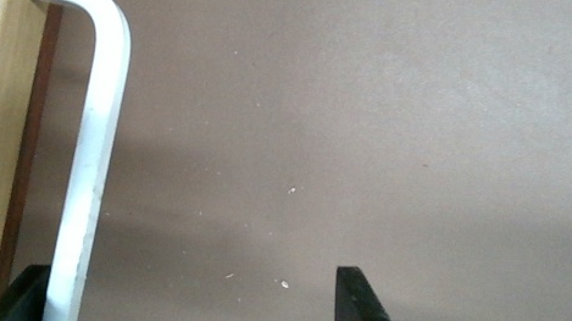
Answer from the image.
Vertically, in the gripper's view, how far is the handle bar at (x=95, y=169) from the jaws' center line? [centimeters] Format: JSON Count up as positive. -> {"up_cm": 5.0}
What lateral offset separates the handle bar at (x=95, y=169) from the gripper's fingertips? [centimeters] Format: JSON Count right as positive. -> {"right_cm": -2.5}
